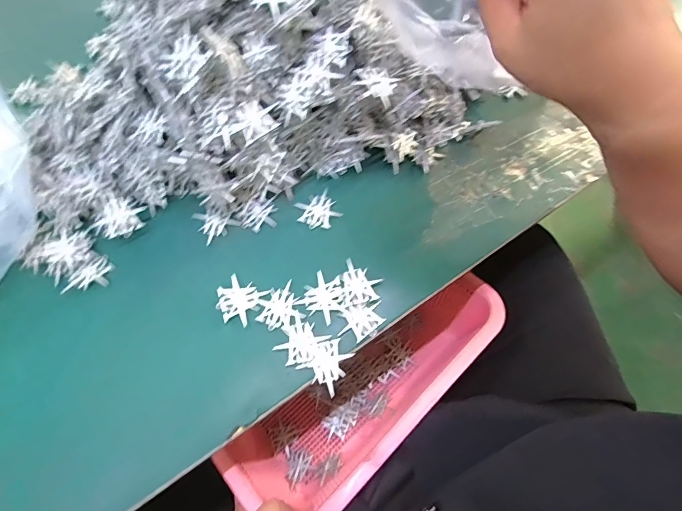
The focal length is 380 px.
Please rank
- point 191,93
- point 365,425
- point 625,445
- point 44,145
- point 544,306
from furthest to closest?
1. point 544,306
2. point 365,425
3. point 44,145
4. point 191,93
5. point 625,445

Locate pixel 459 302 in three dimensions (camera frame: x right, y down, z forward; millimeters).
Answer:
(125, 50, 424)

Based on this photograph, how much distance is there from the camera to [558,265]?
48.6cm

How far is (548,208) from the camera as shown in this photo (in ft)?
1.18

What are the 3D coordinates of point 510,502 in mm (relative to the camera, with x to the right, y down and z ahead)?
(79, 117, 188)

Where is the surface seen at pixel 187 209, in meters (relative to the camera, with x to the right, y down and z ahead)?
(-0.138, -0.041, 0.332)

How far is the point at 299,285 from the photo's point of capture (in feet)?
1.02

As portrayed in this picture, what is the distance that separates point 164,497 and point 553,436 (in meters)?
0.44

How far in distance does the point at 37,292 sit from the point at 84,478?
6.00 inches

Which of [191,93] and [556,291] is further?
[556,291]

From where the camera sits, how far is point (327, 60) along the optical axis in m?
0.29

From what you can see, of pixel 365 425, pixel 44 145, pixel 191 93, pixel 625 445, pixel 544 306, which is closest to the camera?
pixel 625 445

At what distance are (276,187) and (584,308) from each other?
1.243ft

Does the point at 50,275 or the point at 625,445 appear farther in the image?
the point at 50,275

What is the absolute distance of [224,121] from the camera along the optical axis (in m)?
0.28

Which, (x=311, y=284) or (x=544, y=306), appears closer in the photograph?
(x=311, y=284)

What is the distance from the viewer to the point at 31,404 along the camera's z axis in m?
0.28

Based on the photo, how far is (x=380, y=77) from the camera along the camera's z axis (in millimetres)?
310

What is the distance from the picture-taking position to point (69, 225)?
317 millimetres

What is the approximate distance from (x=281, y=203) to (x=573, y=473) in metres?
0.27

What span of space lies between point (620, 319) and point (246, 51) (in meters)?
1.03

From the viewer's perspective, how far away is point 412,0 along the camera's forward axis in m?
0.42

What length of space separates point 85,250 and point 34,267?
1.65 inches
